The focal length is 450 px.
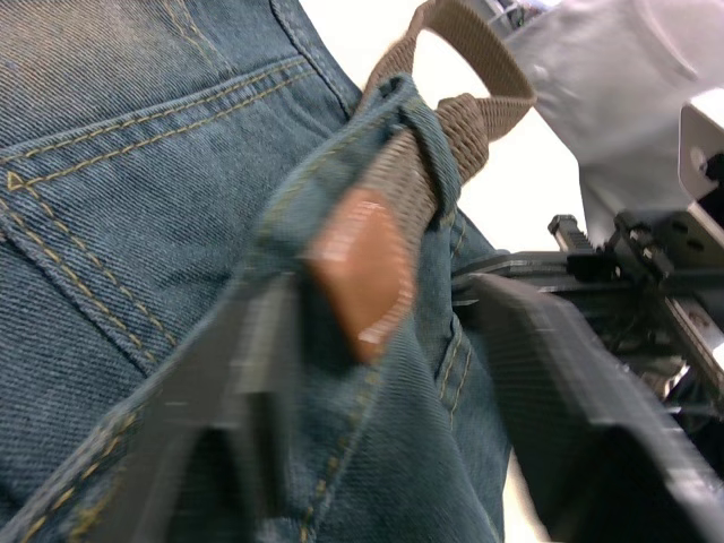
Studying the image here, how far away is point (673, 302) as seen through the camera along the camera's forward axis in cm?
14.2

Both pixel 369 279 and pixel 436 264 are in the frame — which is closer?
pixel 369 279

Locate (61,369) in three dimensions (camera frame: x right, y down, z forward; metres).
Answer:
(-0.052, 0.017, 0.077)

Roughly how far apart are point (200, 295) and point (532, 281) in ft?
0.369

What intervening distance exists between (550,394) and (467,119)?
129mm

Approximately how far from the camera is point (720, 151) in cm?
12.6

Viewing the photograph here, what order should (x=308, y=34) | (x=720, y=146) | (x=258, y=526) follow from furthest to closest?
1. (x=308, y=34)
2. (x=720, y=146)
3. (x=258, y=526)

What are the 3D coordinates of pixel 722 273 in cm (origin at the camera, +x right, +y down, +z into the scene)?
(11.2, 0.1, 13.6)

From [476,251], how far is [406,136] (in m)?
0.083

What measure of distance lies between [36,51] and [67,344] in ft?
0.232

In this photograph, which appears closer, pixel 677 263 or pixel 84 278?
pixel 84 278

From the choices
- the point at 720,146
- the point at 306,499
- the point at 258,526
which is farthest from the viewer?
the point at 720,146

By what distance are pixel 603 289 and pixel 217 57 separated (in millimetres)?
153

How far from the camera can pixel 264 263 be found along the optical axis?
94 millimetres

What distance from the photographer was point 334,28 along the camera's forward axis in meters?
0.226

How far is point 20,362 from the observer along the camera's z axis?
73mm

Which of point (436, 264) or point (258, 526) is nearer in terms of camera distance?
point (258, 526)

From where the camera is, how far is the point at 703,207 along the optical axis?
136 mm

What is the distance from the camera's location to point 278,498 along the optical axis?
0.233 feet

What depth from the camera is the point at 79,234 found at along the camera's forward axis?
0.089 meters

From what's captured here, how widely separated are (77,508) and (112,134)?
0.080 metres

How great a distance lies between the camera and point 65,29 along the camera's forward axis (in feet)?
0.359

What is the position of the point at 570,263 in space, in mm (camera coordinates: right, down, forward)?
(76, -3, 161)
